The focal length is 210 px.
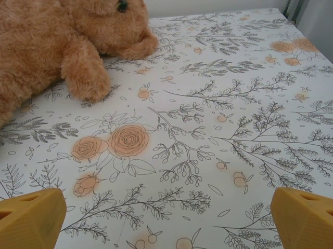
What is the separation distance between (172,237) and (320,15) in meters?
0.455

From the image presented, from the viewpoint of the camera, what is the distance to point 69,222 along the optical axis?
0.507 ft

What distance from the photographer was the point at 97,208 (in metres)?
0.160

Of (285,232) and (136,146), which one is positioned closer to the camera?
(285,232)

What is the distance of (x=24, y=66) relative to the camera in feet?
0.701

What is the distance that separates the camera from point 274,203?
0.093 meters

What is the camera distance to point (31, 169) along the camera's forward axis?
0.185m

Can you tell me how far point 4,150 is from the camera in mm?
201

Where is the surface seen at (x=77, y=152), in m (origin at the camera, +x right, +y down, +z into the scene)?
(-0.086, 0.027, 0.195)

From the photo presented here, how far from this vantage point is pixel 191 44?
312 mm

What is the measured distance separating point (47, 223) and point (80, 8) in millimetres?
236

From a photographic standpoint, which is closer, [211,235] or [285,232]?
[285,232]

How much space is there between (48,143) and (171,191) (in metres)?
0.132

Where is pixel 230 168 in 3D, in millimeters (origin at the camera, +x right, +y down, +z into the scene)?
(55, 39, 177)

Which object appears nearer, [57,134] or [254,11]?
[57,134]

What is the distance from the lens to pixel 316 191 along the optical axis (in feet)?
0.528

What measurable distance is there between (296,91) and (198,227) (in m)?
0.191
